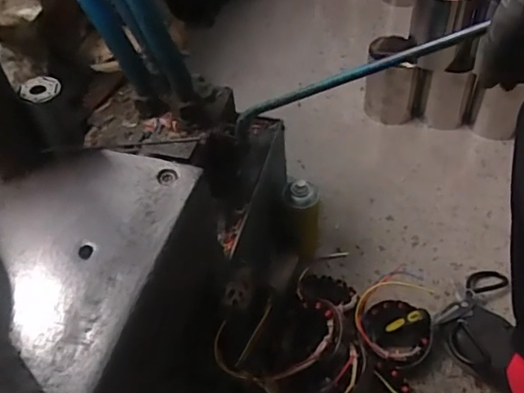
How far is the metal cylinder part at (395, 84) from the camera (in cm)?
126.3
